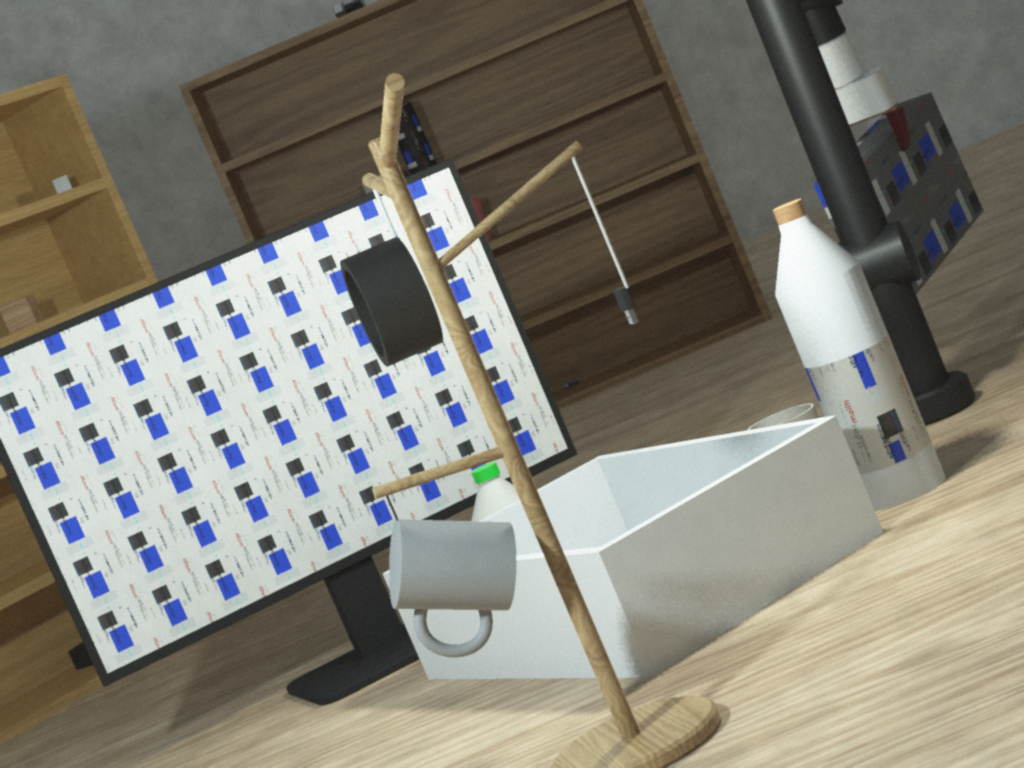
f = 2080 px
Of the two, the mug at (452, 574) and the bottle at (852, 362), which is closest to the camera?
mug
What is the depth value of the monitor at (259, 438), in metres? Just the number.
2.28
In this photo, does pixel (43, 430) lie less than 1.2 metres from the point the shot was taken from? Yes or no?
No
